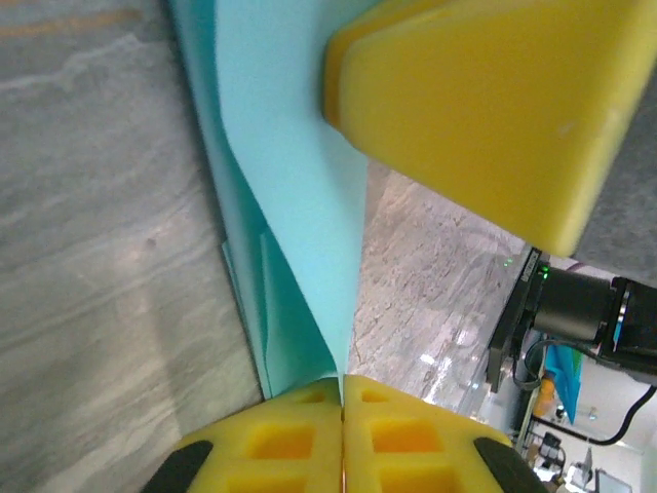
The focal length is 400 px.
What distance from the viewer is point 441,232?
0.15m

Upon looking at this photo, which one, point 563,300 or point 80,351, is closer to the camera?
point 80,351

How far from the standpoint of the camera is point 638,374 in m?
0.31

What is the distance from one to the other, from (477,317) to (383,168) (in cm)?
17.2

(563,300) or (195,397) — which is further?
(563,300)

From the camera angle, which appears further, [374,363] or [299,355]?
[374,363]

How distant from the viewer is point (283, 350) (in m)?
0.08

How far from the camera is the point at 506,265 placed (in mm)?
284

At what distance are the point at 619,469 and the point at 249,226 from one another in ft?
14.19

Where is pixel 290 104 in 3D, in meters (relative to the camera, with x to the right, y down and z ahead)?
(-0.007, -0.022, 0.062)

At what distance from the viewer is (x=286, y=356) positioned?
8.0 centimetres

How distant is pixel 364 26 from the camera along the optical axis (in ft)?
0.20

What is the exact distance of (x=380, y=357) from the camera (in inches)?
4.96

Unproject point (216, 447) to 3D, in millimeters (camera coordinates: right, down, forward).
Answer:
(-18, 31, 62)

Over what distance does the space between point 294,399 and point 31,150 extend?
5.9cm

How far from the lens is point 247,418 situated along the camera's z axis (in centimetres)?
7.1

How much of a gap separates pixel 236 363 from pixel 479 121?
0.06 m
